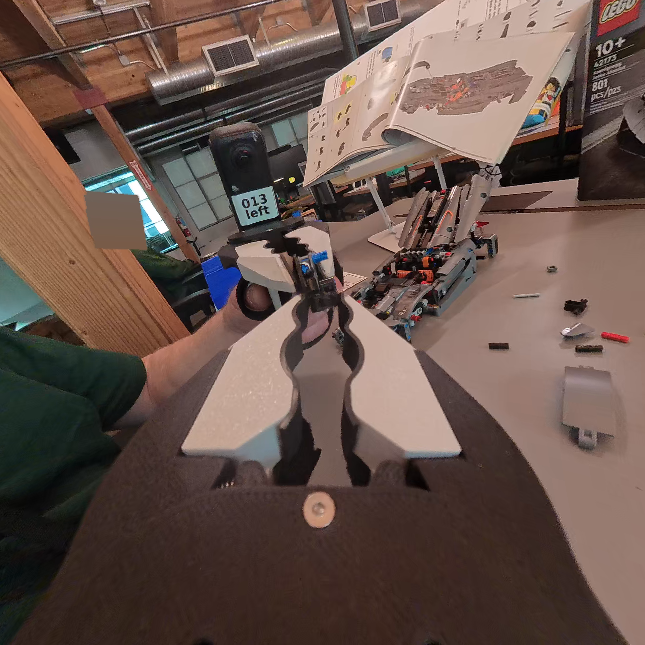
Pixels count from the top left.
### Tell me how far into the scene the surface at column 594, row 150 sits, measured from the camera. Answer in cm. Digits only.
41.7

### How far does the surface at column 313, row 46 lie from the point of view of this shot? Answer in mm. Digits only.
4230

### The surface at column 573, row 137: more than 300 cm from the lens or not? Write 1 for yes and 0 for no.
0

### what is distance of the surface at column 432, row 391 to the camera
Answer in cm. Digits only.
7.9

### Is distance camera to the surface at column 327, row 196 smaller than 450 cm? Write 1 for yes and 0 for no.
1

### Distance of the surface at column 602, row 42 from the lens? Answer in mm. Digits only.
359

